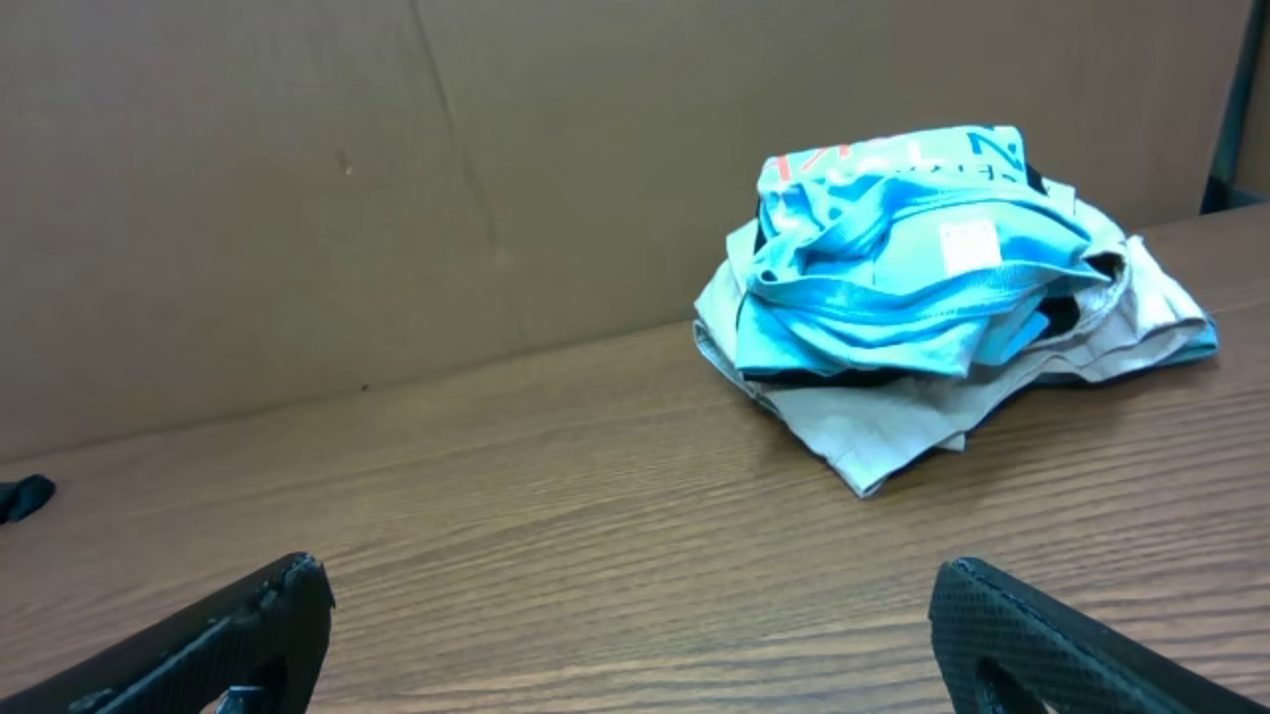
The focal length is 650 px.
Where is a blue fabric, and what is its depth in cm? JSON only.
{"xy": [866, 296], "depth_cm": 34.0}
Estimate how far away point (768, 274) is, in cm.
36.1
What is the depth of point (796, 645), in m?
0.287
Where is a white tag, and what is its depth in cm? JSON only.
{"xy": [967, 238], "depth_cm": 32.8}
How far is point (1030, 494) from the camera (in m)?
0.334
